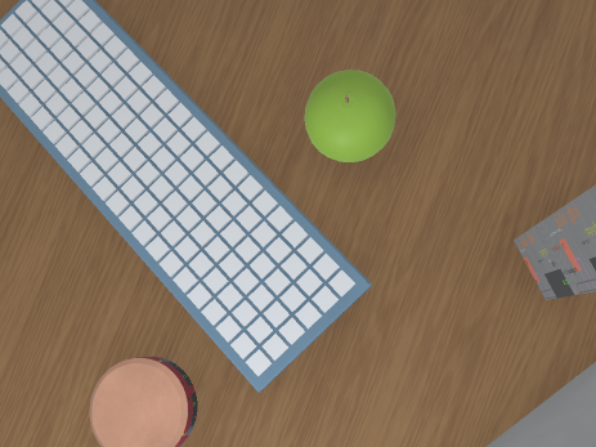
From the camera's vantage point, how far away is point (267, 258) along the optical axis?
50.3 cm

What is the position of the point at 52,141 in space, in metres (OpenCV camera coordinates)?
(-0.227, -0.076, 0.550)

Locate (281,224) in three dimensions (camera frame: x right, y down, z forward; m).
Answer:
(-0.015, 0.002, 0.506)

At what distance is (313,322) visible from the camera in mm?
488

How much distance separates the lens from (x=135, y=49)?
557 millimetres

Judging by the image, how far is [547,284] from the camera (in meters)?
0.46

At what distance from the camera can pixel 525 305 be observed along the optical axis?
0.48 metres

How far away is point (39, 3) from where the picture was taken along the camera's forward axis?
57.7 centimetres

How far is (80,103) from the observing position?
1.811ft

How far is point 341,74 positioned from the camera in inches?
18.78

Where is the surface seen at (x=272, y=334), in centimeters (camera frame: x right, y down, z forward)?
(-2.2, 9.3, 49.4)

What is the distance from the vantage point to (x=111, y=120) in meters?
0.55
